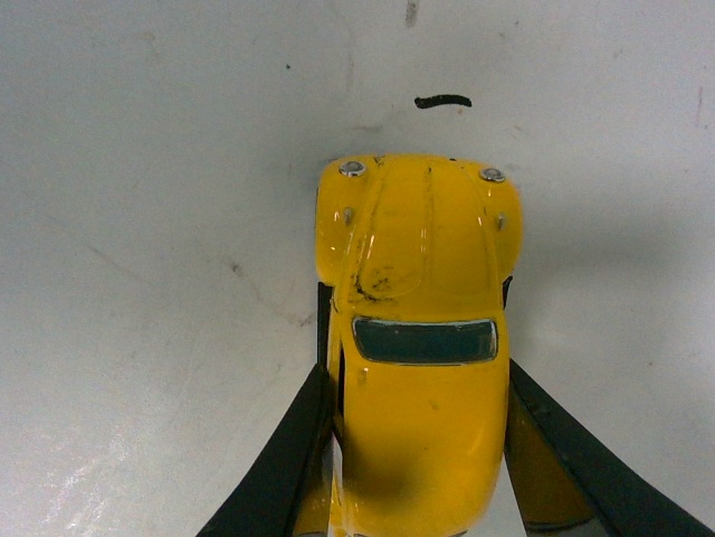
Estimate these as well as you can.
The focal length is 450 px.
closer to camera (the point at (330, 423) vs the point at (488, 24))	The point at (330, 423)
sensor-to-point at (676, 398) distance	5.5 inches
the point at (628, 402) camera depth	5.4 inches
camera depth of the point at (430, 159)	3.7 inches
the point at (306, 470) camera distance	2.7 inches
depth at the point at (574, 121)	4.7 inches
